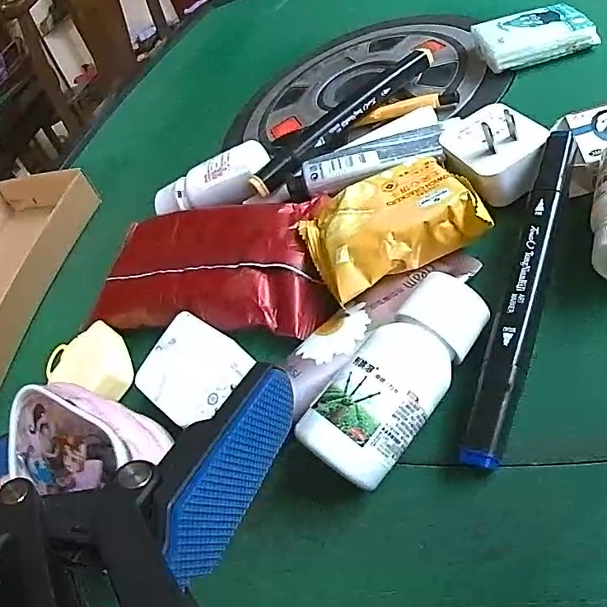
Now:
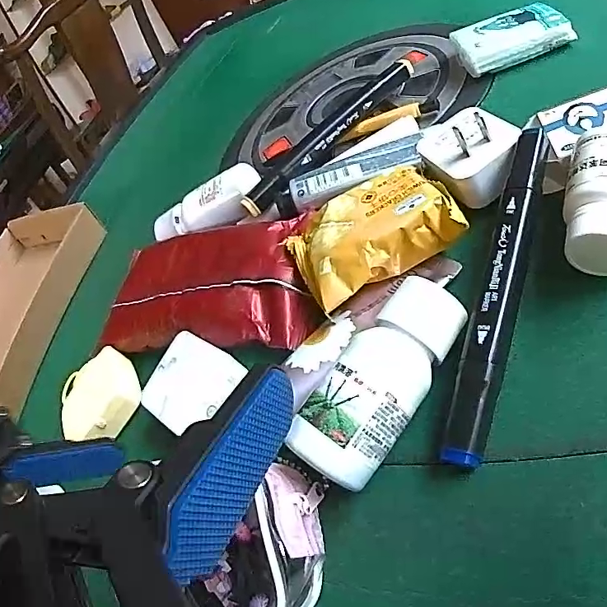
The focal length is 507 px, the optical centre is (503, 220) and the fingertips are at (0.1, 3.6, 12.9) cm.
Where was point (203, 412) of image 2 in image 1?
[203, 401]
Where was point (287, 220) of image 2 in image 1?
[299, 203]
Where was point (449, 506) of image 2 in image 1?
[464, 508]
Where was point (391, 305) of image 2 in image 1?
[413, 300]
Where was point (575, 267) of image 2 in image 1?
[600, 274]
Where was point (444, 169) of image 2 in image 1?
[468, 163]
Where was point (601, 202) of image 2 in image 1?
out of view
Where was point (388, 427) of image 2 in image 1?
[407, 427]
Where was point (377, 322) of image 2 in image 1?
[398, 317]
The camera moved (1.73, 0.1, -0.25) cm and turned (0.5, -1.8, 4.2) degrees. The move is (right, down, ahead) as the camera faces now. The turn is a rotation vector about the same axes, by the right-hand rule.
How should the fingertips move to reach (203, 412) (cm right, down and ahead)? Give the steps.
In image 1: (203, 401)
Lens distortion: too large to triangulate
Depth ≈ 18.2 cm
Right of the camera ≈ -13.1 cm
Down from the camera ≈ 8.4 cm
From the fingertips = (right, down, depth) - fingertips = (-13.1, 8.4, 18.2) - (0.1, 3.6, 12.9) = (-13.2, 4.8, 5.3) cm
Between the fingers? no
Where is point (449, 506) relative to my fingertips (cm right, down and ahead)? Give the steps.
In image 1: (464, 508)
Lens distortion: too large to triangulate
Depth ≈ 15.3 cm
Right of the camera ≈ -1.8 cm
Down from the camera ≈ 9.7 cm
From the fingertips = (right, down, depth) - fingertips = (-1.8, 9.7, 15.3) - (0.1, 3.6, 12.9) = (-1.9, 6.1, 2.4) cm
Between the fingers? no
